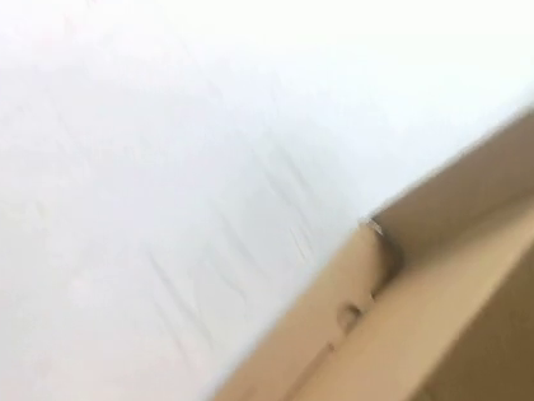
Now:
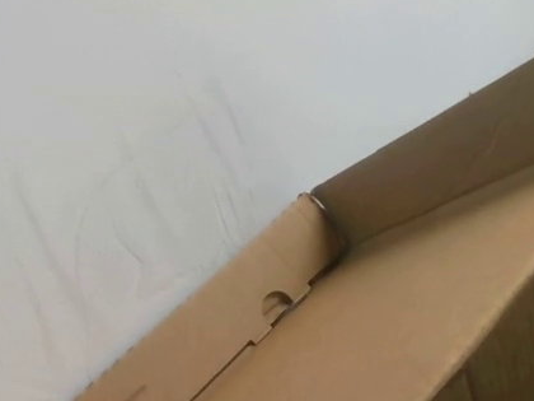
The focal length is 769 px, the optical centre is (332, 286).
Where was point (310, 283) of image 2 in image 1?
[373, 295]
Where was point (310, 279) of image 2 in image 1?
[373, 291]
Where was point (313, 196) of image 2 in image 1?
[372, 223]
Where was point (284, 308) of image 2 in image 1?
[353, 317]
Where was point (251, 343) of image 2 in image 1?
[331, 348]
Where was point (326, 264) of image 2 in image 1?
[384, 277]
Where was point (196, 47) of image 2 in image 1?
[265, 130]
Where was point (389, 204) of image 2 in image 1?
[426, 228]
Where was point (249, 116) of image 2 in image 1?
[314, 168]
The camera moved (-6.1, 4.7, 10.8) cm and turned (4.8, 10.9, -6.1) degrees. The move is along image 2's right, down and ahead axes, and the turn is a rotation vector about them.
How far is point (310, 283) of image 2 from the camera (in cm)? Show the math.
Same point in image 1: (373, 295)
Lens distortion: small
Corrected for the turn = (373, 295) rotated by (-4.8, -10.9, 6.1) degrees = (221, 357)
Disparity in x = 221 - 310 = -89 px
Pixels from centre = 221 - 332 = -111 px
Depth = (focal length × move right - pixels from centre × move ahead) / disparity = (769 × (-6.1) - (-111) × 10.8) / (-89) = (-4690.9 - (-1198.8)) / (-89) = -3492.1 / (-89) = 39.2 cm
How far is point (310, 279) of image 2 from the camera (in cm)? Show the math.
Same point in image 1: (373, 291)
Lens distortion: small
Corrected for the turn = (373, 291) rotated by (-4.8, -10.9, 6.1) degrees = (222, 353)
Disparity in x = 222 - 310 = -88 px
Pixels from centre = 222 - 332 = -110 px
Depth = (focal length × move right - pixels from centre × move ahead) / disparity = (769 × (-6.1) - (-110) × 10.8) / (-88) = (-4690.9 - (-1188)) / (-88) = -3502.9 / (-88) = 39.8 cm
